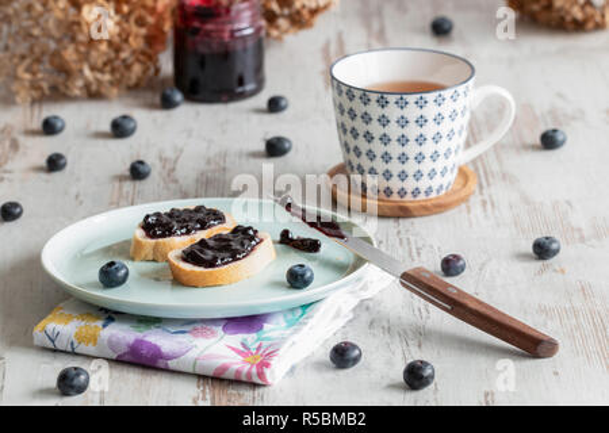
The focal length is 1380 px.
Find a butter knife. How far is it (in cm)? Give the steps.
Pixel: (435, 287)
Edges: (272, 198), (554, 352)
Size in pixels = √((554 − 272)² + (352 − 198)²) = 321 px
Real size ≈ 16.7 cm
Depth = focal length × real size / size in pixels = 1380 × 16.7 / 321 = 71.8 cm
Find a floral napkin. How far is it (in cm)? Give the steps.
Pixel: (205, 337)
Edges: (34, 343), (389, 283)
Size in pixels = √((389 − 34)² + (343 − 283)²) = 360 px
Real size ≈ 18.8 cm
Depth = focal length × real size / size in pixels = 1380 × 18.8 / 360 = 72.1 cm
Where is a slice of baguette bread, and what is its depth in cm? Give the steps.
Pixel: (223, 271)
Edges: (173, 276), (275, 256)
Size in pixels = √((275 − 173)² + (276 − 256)²) = 104 px
Real size ≈ 5.6 cm
Depth = focal length × real size / size in pixels = 1380 × 5.6 / 104 = 74.3 cm
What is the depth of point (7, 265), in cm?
82.0
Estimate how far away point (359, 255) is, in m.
0.770
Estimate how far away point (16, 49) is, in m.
1.075
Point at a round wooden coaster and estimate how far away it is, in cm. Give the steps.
Pixel: (409, 206)
Edges: (333, 198), (472, 192)
Size in pixels = √((472 − 333)² + (198 − 192)²) = 139 px
Real size ≈ 8.8 cm
Depth = focal length × real size / size in pixels = 1380 × 8.8 / 139 = 87.4 cm
